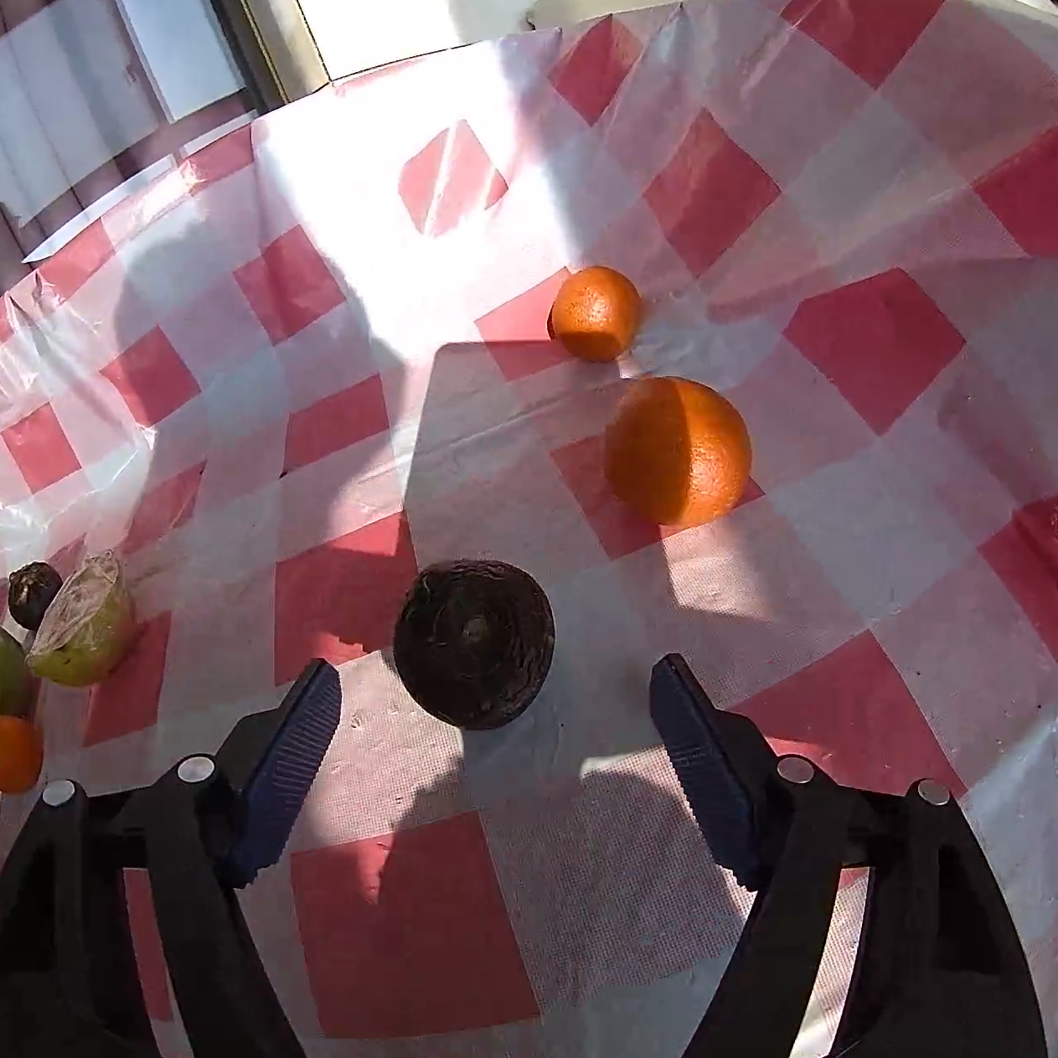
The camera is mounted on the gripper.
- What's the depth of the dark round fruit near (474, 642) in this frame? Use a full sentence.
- Looking through the camera, the dark round fruit near (474, 642) is about 11.9 centimetres away.
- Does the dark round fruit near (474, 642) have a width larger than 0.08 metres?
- No.
